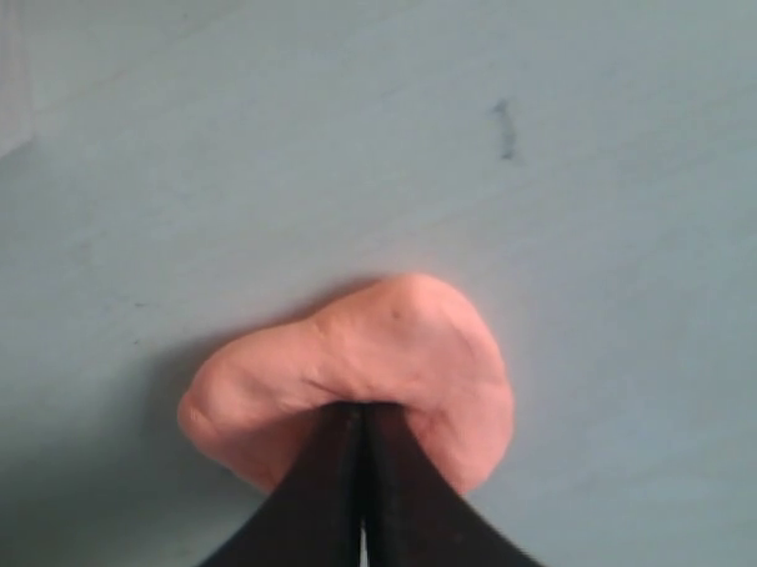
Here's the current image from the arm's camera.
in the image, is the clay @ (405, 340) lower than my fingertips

no

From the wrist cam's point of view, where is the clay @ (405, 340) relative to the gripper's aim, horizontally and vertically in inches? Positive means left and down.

(-0.3, -0.9)

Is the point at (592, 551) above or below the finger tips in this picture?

below

